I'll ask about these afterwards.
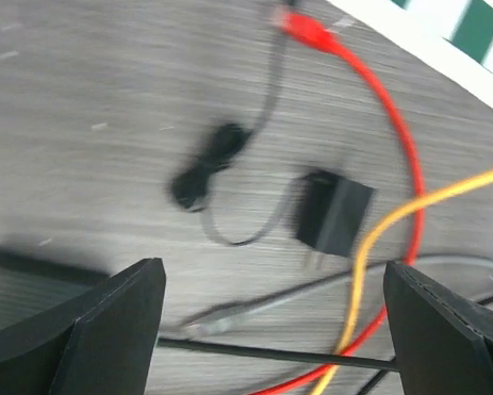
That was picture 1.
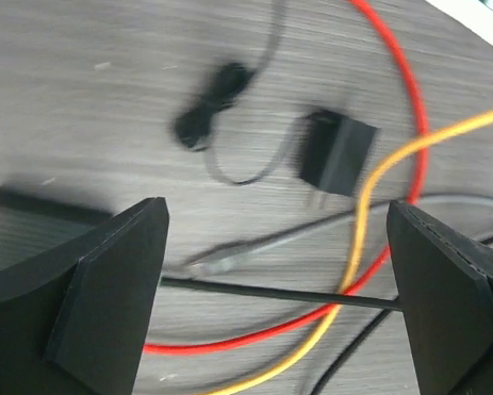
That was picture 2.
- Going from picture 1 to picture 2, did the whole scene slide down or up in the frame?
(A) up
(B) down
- A
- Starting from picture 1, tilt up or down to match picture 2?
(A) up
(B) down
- B
